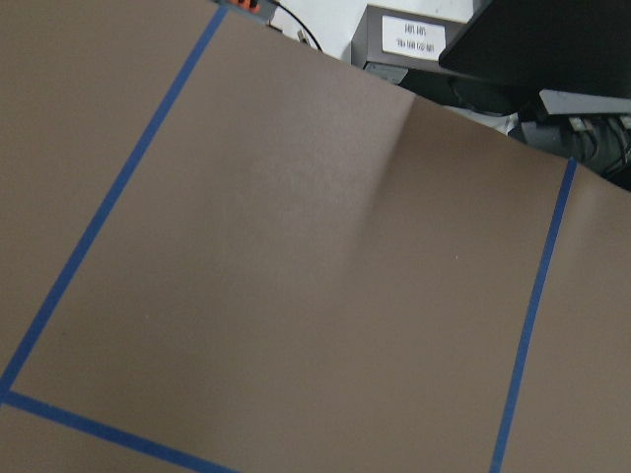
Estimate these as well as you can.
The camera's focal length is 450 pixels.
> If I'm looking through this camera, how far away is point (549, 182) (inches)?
I'd say 18.8 inches.
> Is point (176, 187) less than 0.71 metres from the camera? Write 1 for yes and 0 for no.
1
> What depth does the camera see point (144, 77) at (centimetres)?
Looks like 41.3 centimetres.
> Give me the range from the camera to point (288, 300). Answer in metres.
0.394 metres, roughly.
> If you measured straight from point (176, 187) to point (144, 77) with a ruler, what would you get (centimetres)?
roughly 10.9 centimetres
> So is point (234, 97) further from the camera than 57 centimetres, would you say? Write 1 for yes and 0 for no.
0
